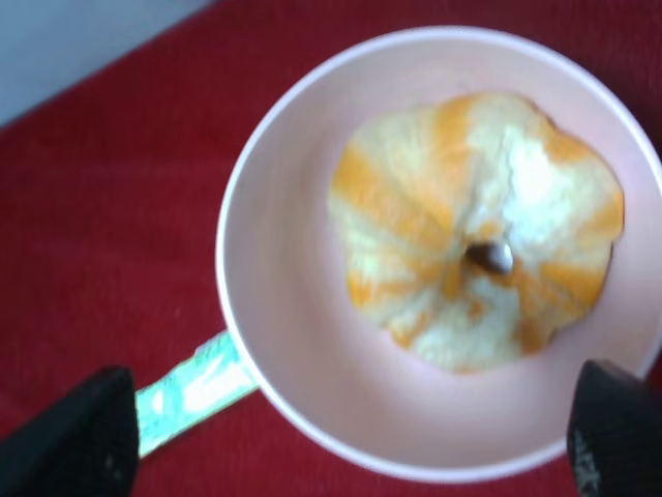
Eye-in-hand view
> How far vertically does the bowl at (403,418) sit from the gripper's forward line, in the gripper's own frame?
73mm down in the tool frame.
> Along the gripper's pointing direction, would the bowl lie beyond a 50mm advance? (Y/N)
Y
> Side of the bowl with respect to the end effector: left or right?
My answer: right.
